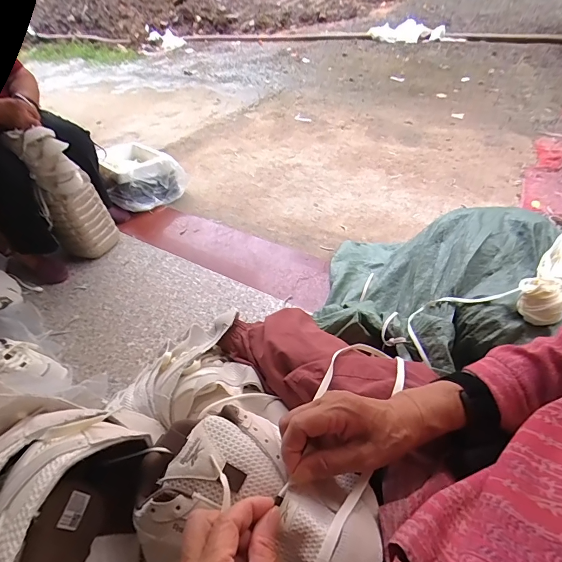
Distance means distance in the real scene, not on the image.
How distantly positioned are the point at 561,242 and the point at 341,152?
4.722 feet

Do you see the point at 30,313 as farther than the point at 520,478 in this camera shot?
Yes

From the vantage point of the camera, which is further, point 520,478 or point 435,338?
point 435,338

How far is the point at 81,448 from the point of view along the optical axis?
0.866 feet

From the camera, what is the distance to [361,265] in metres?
1.153

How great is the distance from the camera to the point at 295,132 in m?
2.256

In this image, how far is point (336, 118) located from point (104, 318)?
2.028 meters

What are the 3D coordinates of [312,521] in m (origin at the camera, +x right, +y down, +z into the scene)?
(0.024, 0.183, 0.263)

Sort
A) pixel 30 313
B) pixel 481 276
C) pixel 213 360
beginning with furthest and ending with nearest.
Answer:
pixel 30 313 > pixel 481 276 > pixel 213 360

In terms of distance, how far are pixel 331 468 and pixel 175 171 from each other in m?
1.582

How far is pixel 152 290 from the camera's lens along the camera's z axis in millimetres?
1206

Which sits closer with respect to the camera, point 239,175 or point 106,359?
point 106,359

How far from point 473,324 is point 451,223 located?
0.326 metres

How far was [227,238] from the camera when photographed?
1.363 metres

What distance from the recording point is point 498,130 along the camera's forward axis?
2174 mm

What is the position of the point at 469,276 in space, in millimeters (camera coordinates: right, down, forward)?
(425, -11, 780)

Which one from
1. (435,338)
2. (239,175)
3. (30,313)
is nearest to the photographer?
(435,338)

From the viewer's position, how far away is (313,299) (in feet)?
3.561

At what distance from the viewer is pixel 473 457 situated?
0.318 m

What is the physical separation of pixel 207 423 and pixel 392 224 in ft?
4.193

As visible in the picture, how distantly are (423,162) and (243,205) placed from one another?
1.017 m

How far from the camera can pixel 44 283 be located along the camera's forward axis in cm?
130.1

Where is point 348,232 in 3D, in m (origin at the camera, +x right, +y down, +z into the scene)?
(0.271, -0.193, 1.403)
